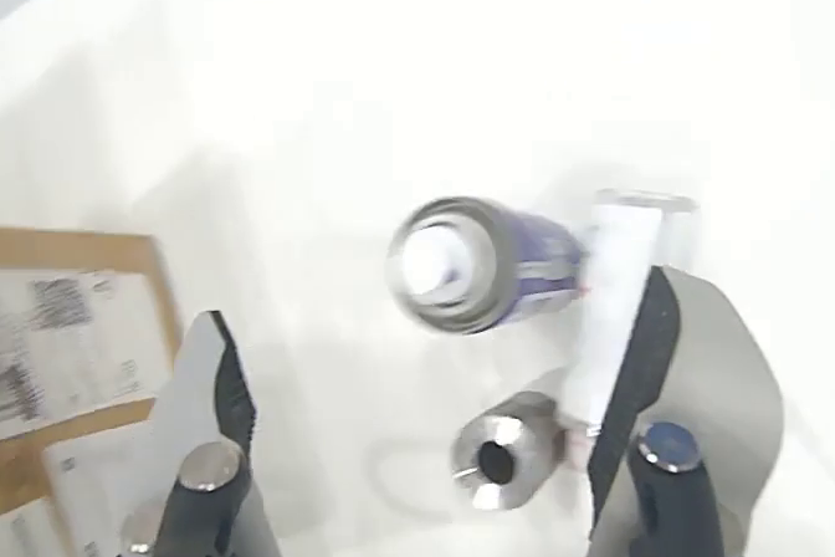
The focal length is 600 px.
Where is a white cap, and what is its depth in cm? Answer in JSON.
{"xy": [436, 259], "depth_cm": 17.1}
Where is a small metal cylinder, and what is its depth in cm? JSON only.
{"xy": [507, 450], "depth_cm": 23.4}
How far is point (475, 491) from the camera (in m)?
0.237
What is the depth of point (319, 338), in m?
0.322
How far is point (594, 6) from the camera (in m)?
0.257
